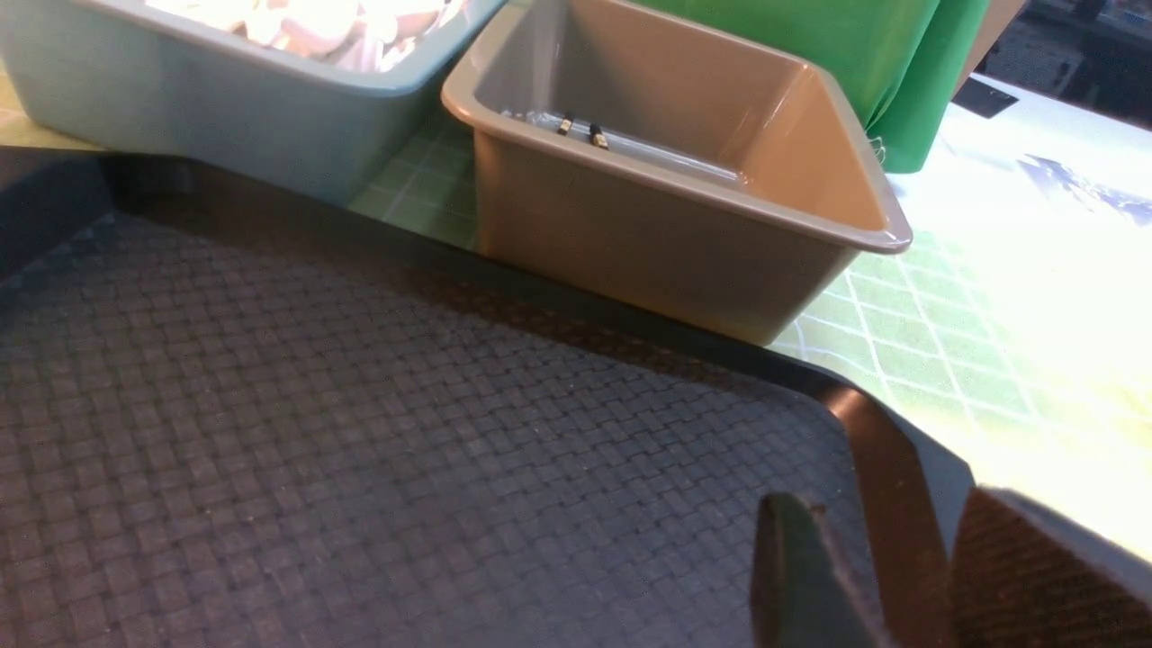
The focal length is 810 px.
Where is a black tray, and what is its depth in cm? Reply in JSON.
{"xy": [362, 444], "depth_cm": 30.7}
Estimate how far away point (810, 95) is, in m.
0.582
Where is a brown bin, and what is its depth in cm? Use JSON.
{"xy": [706, 221], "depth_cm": 38.0}
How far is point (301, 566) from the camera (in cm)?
25.9
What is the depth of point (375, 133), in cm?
41.2
